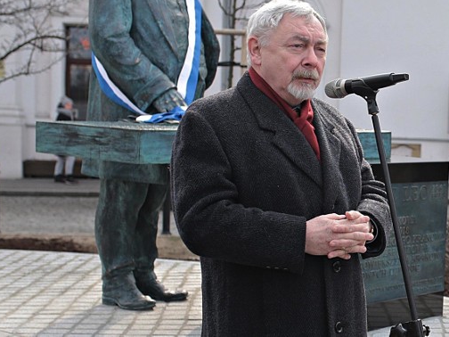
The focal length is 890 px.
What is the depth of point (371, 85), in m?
2.855
